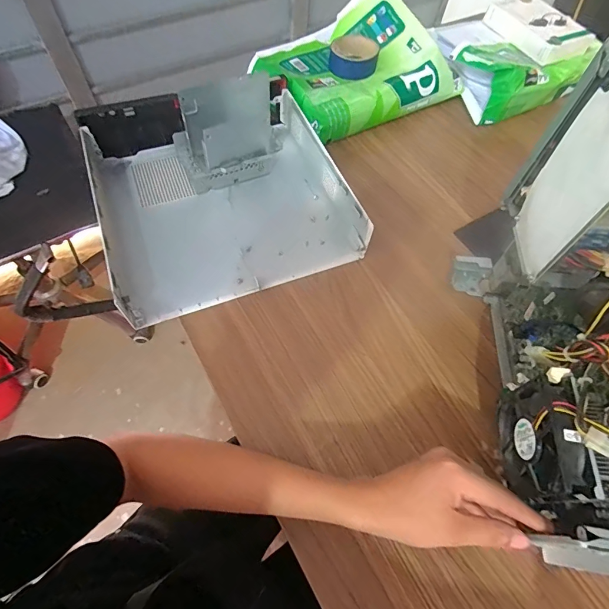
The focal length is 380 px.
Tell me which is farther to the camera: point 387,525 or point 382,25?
point 382,25

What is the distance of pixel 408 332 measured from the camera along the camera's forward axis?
0.497 meters

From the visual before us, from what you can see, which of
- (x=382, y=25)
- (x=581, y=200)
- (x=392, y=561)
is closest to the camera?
(x=581, y=200)

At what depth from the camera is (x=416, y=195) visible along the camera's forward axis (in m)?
0.624

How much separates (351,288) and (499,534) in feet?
1.037

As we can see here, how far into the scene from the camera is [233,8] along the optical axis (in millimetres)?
1191

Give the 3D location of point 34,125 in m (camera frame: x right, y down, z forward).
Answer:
(-0.642, -0.426, 0.898)

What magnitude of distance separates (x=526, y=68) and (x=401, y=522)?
2.488 feet

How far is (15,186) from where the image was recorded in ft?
2.746

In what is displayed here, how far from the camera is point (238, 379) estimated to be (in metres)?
0.442

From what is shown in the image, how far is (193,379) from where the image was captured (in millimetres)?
1106

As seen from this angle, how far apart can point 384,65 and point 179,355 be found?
908 mm

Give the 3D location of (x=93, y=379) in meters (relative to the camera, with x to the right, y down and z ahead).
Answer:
(-0.613, 0.218, 1.095)

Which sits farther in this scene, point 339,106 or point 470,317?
point 339,106

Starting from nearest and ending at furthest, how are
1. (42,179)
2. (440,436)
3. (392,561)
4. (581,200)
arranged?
(581,200) < (392,561) < (440,436) < (42,179)

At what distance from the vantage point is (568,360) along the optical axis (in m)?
0.325

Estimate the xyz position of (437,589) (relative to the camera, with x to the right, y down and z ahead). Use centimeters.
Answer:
(12.6, 27.1, 35.9)

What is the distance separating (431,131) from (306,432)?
0.588 meters

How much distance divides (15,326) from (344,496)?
114.9 centimetres

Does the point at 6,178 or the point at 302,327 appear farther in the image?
the point at 6,178

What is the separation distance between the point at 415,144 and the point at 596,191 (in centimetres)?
47.4

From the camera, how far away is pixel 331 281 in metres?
0.525

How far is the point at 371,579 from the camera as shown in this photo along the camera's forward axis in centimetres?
36.9
